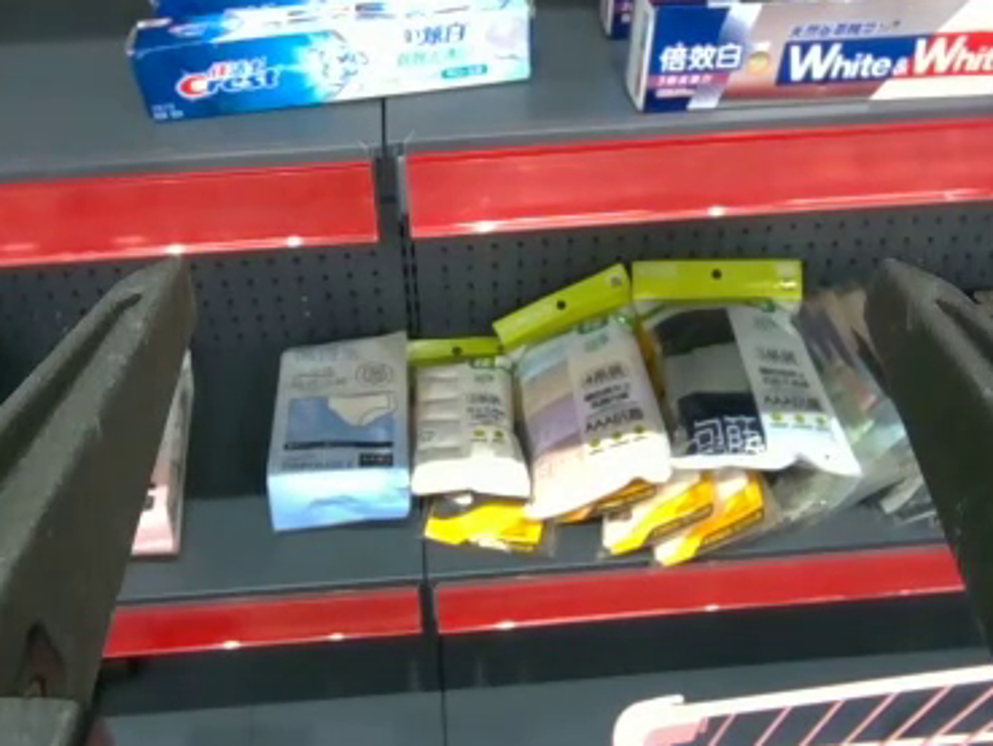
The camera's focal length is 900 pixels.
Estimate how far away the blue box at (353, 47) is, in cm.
44.2
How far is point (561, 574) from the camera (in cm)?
73.0
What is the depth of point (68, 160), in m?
0.423
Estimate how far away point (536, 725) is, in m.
1.020
